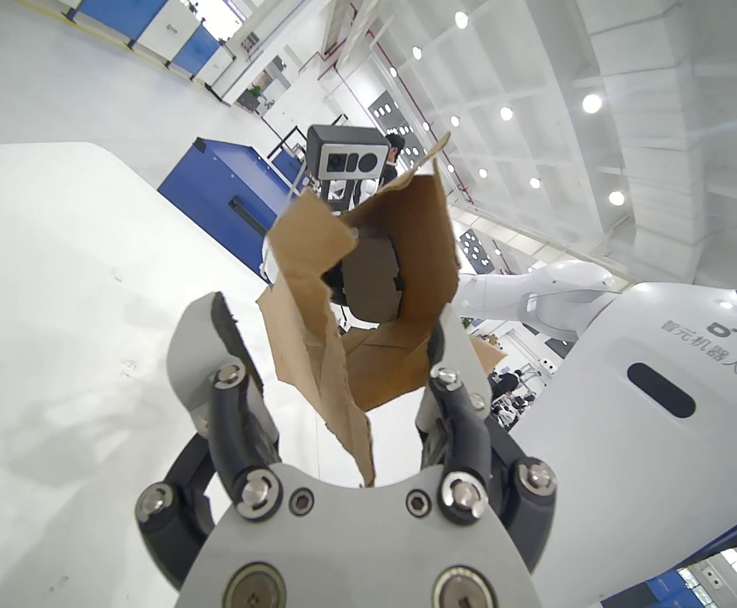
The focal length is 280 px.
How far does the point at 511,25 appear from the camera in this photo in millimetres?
3076

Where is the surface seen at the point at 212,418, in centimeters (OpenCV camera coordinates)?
(-4.0, 2.9, 7.4)

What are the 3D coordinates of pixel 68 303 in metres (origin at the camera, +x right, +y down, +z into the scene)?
(-0.310, -0.009, 0.274)

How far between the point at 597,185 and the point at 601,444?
5.234m

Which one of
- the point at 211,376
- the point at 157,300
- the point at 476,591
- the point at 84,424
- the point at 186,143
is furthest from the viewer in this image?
the point at 186,143

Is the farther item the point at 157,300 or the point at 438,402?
the point at 157,300

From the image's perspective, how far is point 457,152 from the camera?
20.274 ft

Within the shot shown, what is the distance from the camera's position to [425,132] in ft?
20.407

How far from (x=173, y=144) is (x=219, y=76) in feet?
12.399

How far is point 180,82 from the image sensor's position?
14.313 feet

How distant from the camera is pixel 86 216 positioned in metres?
0.367

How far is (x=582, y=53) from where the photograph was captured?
9.255ft

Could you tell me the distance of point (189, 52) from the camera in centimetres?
417.8

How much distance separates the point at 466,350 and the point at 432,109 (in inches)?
295.87

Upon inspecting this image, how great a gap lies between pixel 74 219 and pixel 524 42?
487.7 cm

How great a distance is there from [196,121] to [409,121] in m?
4.564

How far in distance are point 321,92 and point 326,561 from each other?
24.478 ft

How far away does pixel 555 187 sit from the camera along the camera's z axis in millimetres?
4495

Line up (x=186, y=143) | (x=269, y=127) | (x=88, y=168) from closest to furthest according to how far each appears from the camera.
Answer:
(x=88, y=168)
(x=186, y=143)
(x=269, y=127)

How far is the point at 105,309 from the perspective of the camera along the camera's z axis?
306 millimetres

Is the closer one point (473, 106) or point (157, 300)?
point (157, 300)

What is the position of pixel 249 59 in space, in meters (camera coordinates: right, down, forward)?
(-2.046, -4.706, 4.842)

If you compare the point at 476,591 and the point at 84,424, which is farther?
the point at 84,424
